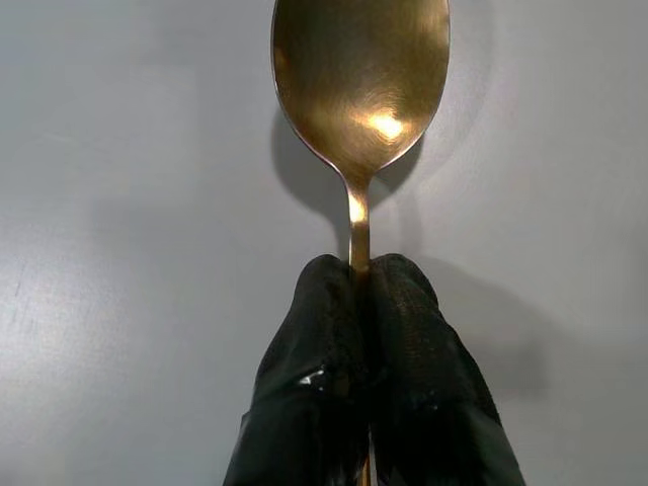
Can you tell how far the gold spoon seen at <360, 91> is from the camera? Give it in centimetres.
around 10.3 cm
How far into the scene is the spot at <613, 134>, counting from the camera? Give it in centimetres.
around 11.5 cm
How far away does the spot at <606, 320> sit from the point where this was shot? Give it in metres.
around 0.110 m
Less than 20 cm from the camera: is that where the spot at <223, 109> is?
yes
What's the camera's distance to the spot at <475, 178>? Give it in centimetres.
around 11.7 cm
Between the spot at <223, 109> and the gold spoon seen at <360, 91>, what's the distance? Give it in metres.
around 0.045 m
